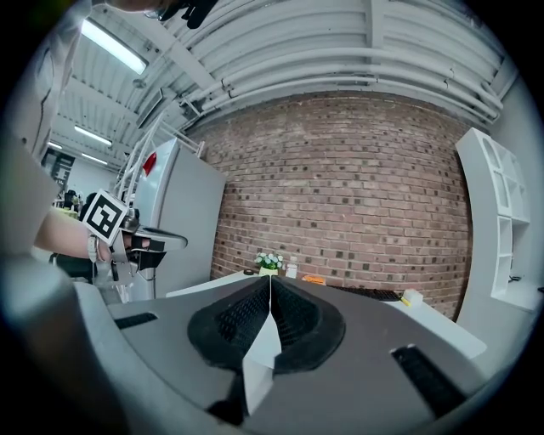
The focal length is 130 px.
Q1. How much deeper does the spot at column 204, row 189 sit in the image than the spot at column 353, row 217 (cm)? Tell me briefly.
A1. by 13 cm

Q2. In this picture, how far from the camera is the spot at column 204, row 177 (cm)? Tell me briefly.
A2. Its depth is about 86 cm.

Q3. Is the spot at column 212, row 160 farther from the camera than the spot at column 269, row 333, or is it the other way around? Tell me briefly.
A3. The farther one is the spot at column 212, row 160.

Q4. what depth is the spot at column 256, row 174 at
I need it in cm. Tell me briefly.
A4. It's about 106 cm away.

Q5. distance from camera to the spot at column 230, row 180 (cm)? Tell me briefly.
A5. About 116 cm from the camera.

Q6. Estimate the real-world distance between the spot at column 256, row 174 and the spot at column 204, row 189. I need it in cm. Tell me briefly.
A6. I get 44 cm.

